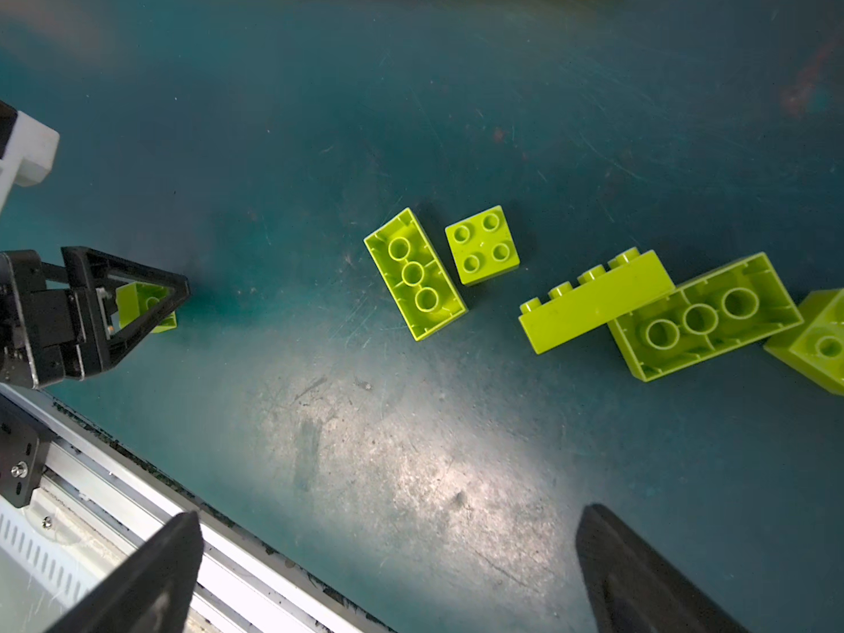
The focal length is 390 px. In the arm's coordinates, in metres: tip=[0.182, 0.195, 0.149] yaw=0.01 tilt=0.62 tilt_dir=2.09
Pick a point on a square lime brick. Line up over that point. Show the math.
Square lime brick: at (480, 240)
Going straight down, the gripper lands at: (461, 434)
Offset right in the image ≈ 0.014 m
Offset up in the image ≈ 0.103 m
Image right, in the arm's axes = (cos(yaw), sin(yaw)) = (cos(0.01), sin(0.01)) = (1.000, 0.010)
Image up, in the arm's axes = (-sin(yaw), cos(yaw)) = (-0.010, 1.000)
Move = offset right * image right + offset up * image up = 0.014 * (1.000, 0.010) + 0.103 * (-0.010, 1.000) = (0.013, 0.103) m
Goal = tip + move = (0.182, 0.195) + (0.013, 0.103) = (0.195, 0.298) m
Length of the move = sqrt(0.013^2 + 0.103^2) = 0.104 m
Lined up before the move (within 0.02 m)? 0.104 >= 0.02, so no
